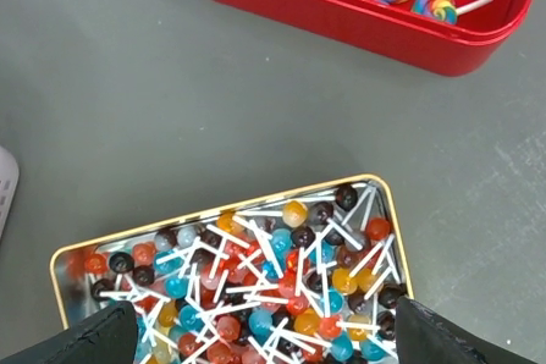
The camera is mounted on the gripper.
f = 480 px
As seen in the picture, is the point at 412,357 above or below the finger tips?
below
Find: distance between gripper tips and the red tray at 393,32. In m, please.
0.171 meters
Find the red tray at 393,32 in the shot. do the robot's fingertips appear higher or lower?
lower
